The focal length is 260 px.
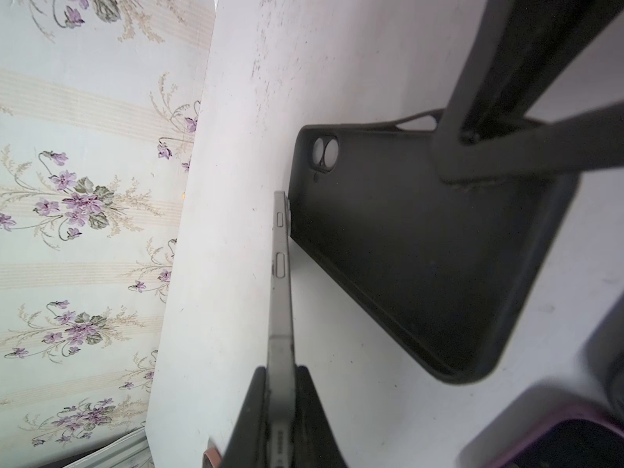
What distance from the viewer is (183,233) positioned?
1.185ft

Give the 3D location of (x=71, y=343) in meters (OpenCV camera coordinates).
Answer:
(-0.394, 0.169, 0.391)

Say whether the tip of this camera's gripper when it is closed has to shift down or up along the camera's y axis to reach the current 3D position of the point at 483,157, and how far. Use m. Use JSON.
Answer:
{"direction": "up", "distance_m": 0.069}

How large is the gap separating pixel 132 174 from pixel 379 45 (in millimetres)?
331

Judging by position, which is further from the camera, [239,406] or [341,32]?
[239,406]

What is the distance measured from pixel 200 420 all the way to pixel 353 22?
44.1 cm

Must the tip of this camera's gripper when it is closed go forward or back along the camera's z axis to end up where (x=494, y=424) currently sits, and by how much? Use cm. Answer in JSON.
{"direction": "forward", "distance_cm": 3.6}

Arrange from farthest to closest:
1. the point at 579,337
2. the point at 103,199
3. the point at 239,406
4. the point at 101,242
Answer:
the point at 101,242 > the point at 103,199 > the point at 239,406 > the point at 579,337

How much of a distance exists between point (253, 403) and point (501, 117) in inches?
4.05

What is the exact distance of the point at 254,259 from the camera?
24.6 cm

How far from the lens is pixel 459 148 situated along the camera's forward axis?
8.4 centimetres

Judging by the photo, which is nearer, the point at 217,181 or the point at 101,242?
the point at 217,181

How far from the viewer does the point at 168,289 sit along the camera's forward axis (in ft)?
1.439

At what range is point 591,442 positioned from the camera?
0.104 m

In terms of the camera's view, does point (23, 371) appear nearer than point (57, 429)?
Yes

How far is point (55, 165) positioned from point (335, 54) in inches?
13.24

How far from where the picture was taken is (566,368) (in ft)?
0.373

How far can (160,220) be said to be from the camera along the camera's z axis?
377 millimetres

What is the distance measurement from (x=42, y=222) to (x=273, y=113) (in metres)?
0.327

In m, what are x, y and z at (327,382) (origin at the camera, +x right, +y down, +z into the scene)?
(0.010, 0.100, 0.193)

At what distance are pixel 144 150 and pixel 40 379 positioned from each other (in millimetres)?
405

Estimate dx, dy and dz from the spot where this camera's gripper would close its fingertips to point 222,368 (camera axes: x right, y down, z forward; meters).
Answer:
(-0.094, 0.097, 0.205)

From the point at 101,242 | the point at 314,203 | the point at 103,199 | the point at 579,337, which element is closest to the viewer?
the point at 579,337

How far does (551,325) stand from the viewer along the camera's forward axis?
116 mm

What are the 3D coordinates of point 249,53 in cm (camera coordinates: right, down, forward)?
(-5.8, -15.6, 23.6)

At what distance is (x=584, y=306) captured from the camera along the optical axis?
11.0 centimetres

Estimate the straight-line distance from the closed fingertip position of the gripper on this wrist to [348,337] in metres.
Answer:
0.093
